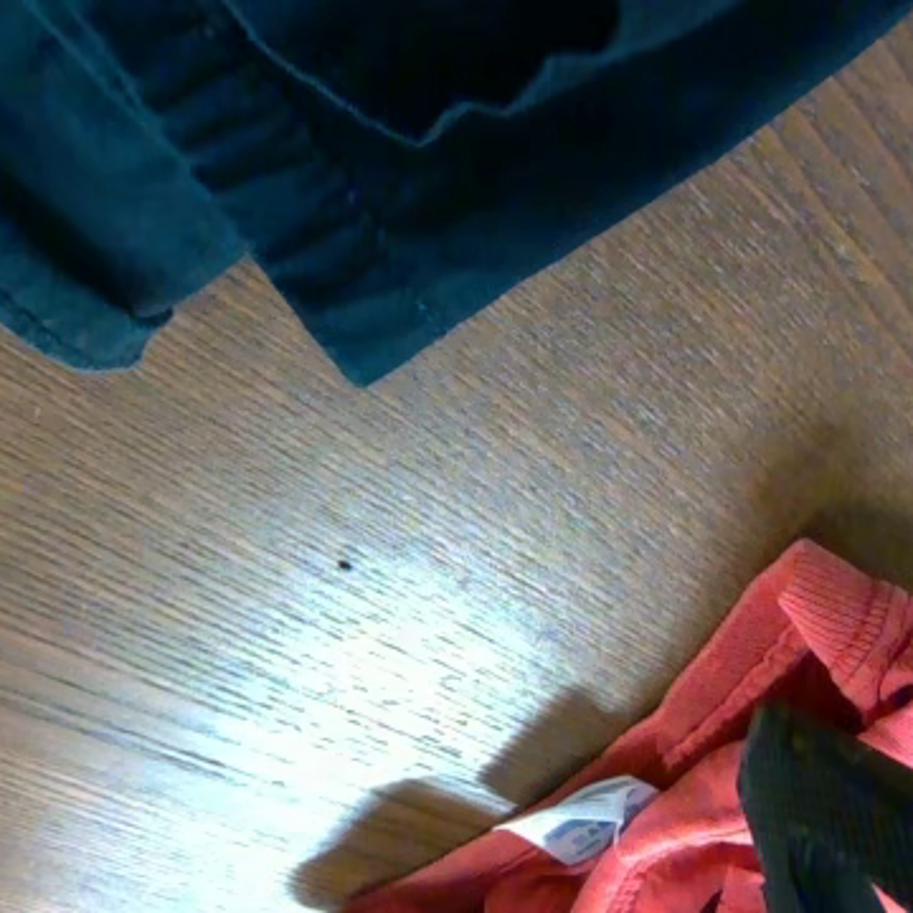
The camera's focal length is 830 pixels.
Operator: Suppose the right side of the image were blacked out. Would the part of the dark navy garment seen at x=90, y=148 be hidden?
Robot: no
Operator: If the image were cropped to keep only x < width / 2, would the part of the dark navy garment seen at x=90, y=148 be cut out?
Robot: no
